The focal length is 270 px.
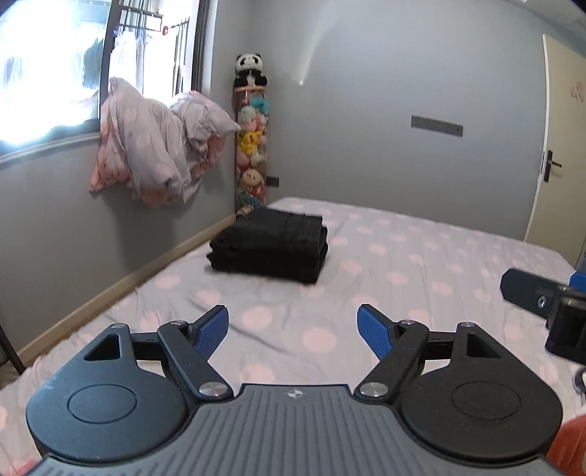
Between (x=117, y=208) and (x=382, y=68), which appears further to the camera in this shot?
(x=382, y=68)

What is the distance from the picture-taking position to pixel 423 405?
0.051 m

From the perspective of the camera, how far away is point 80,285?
1.060m

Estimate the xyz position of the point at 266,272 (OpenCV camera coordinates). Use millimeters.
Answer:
(-75, 76, 729)

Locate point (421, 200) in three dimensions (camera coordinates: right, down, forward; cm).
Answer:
(95.3, -33.2, 189.0)

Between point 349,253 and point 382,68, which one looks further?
point 382,68

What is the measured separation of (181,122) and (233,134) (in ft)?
2.277

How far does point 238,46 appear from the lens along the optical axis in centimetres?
176.1

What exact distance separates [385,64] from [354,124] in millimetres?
548

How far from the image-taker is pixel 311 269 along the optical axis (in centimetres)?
69.6

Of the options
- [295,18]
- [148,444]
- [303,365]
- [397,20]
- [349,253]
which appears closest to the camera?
[148,444]

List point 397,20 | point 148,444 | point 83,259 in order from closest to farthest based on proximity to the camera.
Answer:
point 148,444 → point 83,259 → point 397,20

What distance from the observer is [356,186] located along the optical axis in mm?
2044

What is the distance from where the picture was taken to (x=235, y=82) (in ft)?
6.078

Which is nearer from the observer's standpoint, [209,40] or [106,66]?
[106,66]

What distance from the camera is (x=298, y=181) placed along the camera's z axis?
2.207 meters

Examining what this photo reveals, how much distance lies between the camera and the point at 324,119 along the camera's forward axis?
6.389ft

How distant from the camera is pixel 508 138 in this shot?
4.786 feet

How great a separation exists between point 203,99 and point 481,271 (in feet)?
5.946

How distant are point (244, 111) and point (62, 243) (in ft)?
5.170

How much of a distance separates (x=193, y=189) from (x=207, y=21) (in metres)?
1.312

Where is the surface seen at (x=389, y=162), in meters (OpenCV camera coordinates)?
(0.706, -0.610, 1.894)

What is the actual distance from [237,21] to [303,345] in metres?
2.340
